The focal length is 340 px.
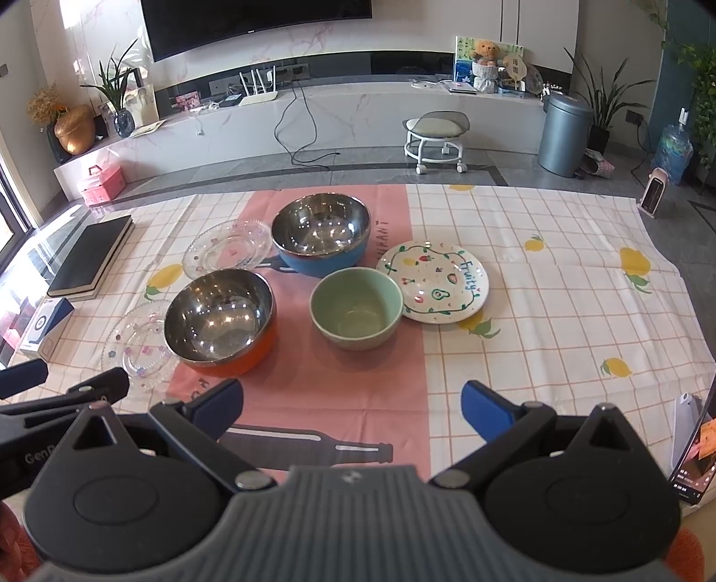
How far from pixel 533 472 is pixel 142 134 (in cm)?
218.0

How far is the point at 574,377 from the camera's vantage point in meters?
0.33

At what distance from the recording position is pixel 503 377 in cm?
34.1

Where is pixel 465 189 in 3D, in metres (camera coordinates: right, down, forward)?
(0.202, -0.192, 0.596)

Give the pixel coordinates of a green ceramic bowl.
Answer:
(356,308)

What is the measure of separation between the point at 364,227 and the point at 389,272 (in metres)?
0.07

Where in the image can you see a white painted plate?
[433, 281]

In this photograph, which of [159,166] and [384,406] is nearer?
[384,406]

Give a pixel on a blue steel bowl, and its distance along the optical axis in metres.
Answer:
(320, 233), 0.456 metres

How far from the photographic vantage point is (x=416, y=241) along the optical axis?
0.48m

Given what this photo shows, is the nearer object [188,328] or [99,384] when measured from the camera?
[99,384]

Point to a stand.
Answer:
(685, 422)

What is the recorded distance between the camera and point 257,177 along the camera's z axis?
1543 millimetres

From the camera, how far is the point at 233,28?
1.28m

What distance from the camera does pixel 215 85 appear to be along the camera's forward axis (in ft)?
5.24

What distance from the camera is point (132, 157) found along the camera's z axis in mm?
1627

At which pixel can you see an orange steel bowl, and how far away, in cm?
(220, 317), 37.4 cm

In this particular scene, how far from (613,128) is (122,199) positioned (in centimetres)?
320.9

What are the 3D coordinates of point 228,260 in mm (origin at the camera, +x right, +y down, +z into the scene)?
(-199, -48, 494)

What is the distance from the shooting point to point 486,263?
45.9cm

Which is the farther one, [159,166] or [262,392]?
[159,166]

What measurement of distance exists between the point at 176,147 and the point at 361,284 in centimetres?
180.9
